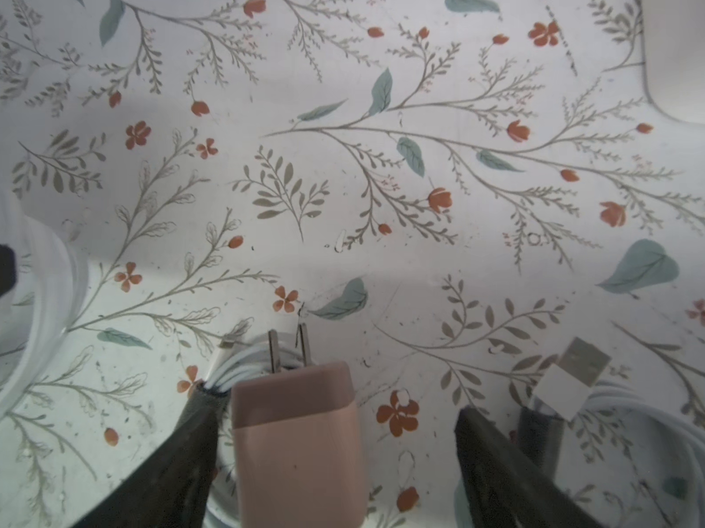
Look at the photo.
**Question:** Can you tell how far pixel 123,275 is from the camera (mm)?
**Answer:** 147

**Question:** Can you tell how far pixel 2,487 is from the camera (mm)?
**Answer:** 127

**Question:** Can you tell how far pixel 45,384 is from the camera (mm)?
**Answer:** 136

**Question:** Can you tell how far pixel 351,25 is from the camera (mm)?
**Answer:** 176

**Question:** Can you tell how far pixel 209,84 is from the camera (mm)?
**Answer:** 171

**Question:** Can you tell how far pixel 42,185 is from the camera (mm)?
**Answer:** 161

